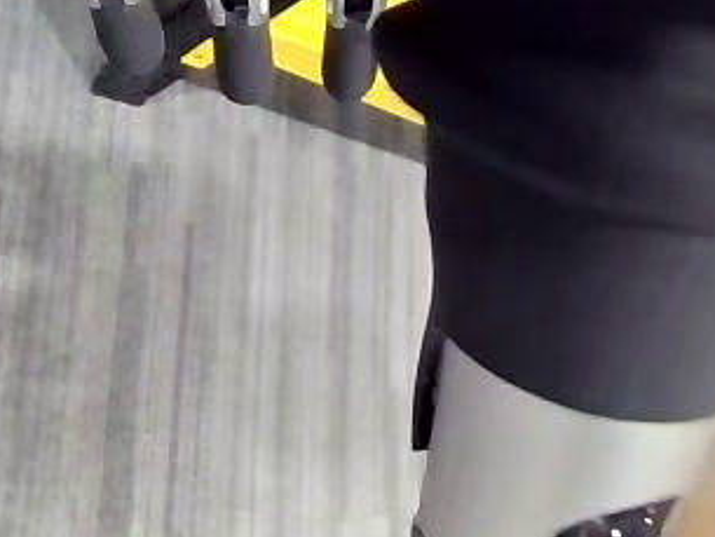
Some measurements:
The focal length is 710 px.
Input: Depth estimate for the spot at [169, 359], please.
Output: about 26.7 in
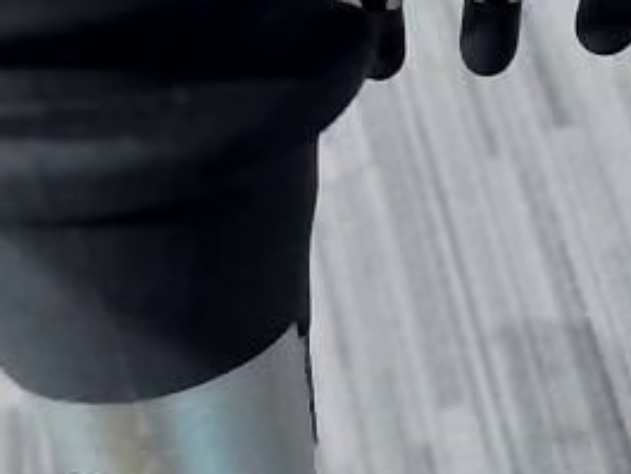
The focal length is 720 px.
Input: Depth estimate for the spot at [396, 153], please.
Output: about 30.0 in
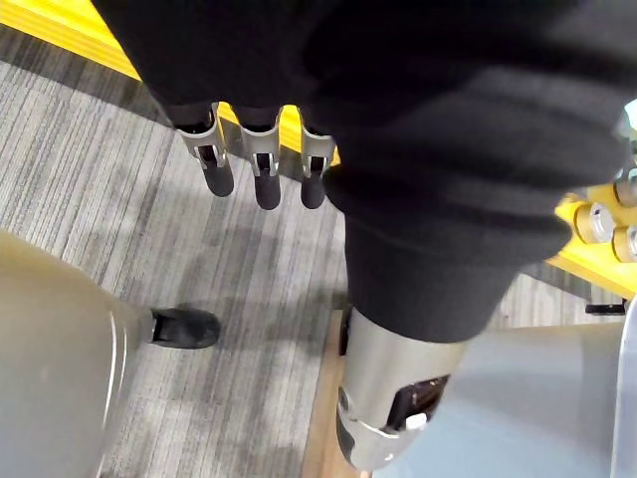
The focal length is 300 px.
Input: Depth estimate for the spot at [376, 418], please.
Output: about 4.7 in
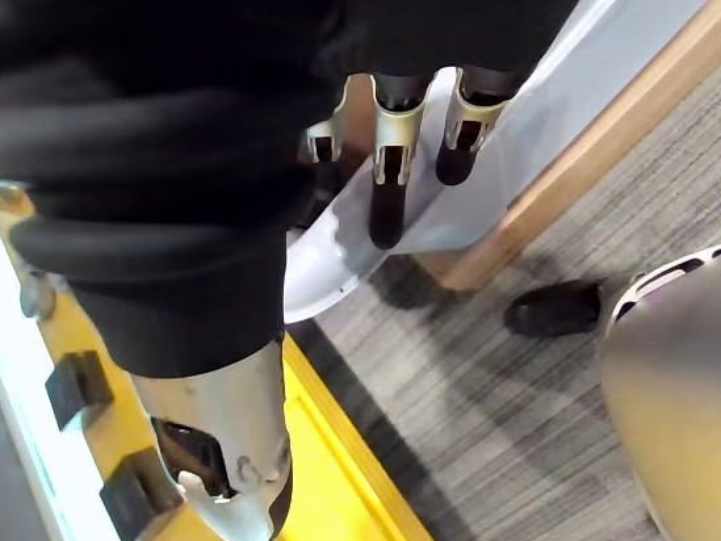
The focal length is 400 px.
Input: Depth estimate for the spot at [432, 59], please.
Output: about 2.9 in
